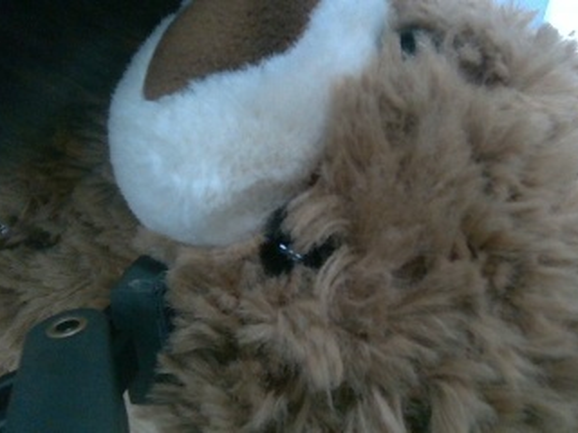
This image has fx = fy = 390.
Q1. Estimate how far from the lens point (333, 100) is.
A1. 73 millimetres

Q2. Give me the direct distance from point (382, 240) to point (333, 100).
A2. 28 millimetres

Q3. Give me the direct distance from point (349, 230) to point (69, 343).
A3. 49 millimetres

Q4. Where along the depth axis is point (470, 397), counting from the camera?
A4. 59 millimetres

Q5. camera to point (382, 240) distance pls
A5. 65 millimetres

